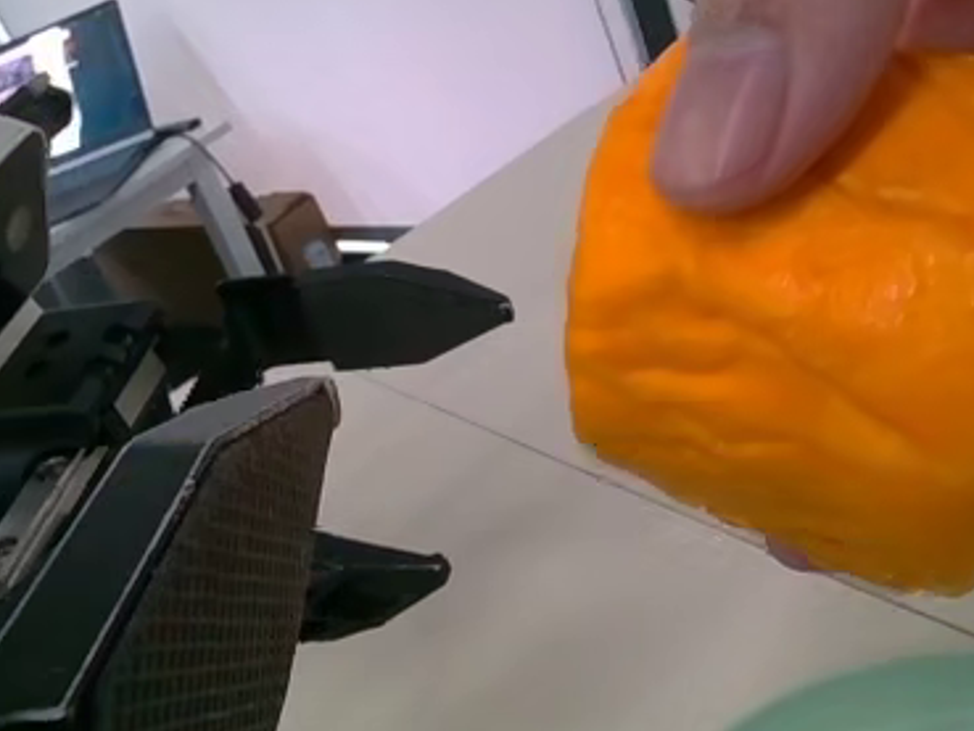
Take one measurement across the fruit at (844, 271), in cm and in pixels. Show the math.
Real size ≈ 5.2 cm
Edges: (776, 537), (900, 57)
Size in pixels = √((900 − 776)² + (537 − 57)²) = 496 px
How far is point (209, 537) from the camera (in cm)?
7.3
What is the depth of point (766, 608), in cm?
36.2
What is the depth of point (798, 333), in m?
0.10
